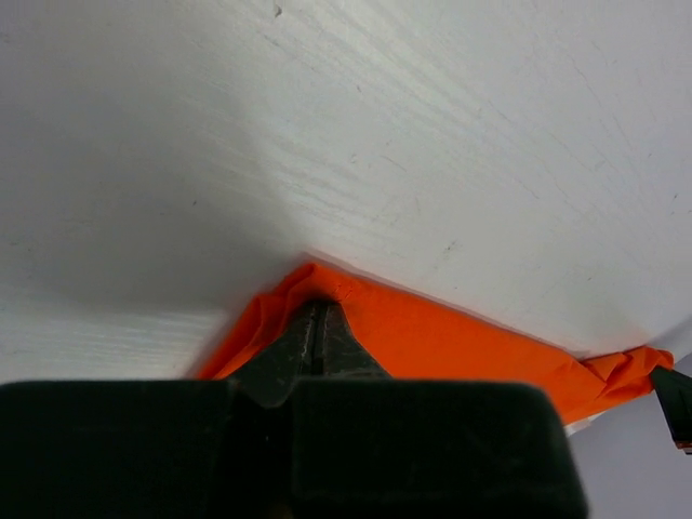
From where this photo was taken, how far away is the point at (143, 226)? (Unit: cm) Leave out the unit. 10.2
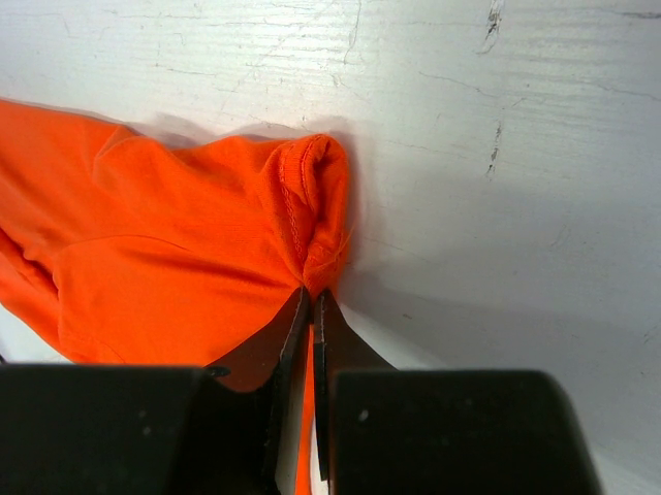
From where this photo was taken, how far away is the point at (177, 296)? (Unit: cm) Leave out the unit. 21.1
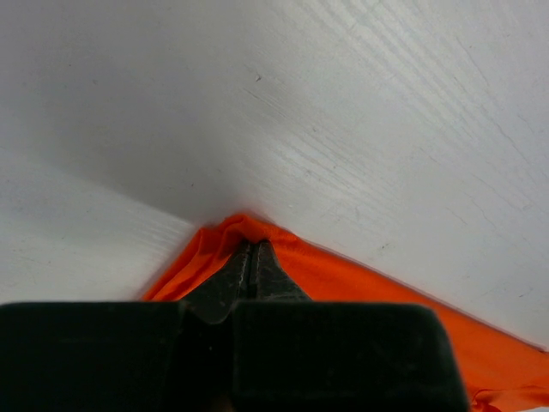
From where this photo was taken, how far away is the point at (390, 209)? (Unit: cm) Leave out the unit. 14.8
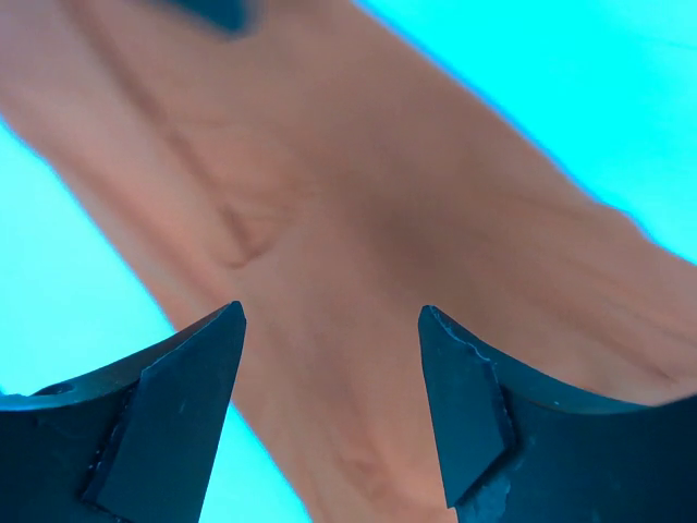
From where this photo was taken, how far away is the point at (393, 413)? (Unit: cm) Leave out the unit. 25.8
